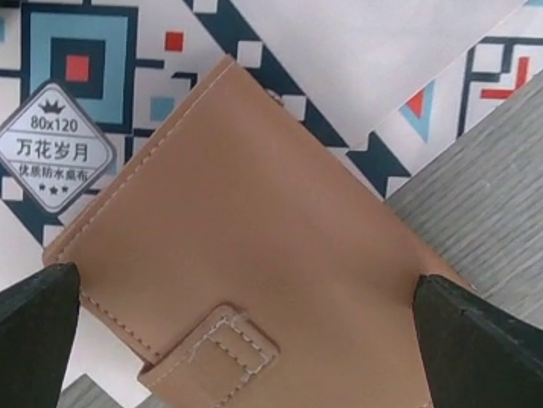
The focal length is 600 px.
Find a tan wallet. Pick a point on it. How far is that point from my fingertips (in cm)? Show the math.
Where the fingertips would meet: pixel (243, 283), depth ≈ 14.9 cm
Tan wallet: pixel (238, 242), depth ≈ 14.8 cm
Ahead = object depth − fingertip depth = 14.8 − 14.9 = -0.1 cm
Right of the fingertips ≈ -0.1 cm
Down from the fingertips ≈ -1.0 cm
Total distance = √(ahead² + right² + down²) = √((-0.1)² + (-0.1)² + (-1.0)²) = 1.0 cm
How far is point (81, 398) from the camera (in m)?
0.19
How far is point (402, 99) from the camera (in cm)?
15.6
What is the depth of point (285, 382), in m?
0.15
